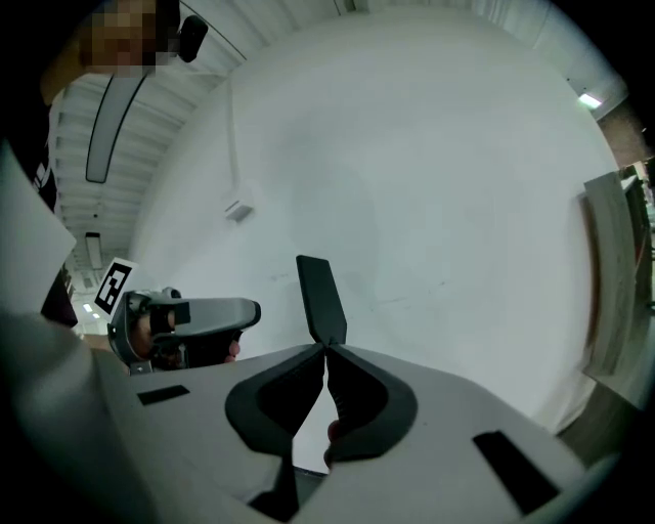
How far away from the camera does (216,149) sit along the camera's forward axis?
530 mm

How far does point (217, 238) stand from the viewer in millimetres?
510

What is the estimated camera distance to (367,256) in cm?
35.0

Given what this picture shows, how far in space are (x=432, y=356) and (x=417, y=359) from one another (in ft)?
0.129

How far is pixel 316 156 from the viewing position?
380 mm

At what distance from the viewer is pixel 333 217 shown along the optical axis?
0.372 m

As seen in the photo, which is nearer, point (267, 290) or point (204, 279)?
point (267, 290)

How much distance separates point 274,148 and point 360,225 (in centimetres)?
38.5

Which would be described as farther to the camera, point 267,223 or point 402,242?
point 267,223

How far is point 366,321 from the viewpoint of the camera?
0.353 meters

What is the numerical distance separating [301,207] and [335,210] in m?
0.095

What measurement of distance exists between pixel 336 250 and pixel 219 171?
1.982 ft

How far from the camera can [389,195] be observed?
329mm

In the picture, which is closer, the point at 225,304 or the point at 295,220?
the point at 225,304

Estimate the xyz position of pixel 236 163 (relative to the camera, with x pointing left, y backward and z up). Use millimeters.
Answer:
(343, -478, 375)

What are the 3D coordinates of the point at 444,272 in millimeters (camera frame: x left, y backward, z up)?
(-262, -297, -24)

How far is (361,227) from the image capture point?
0.352 metres

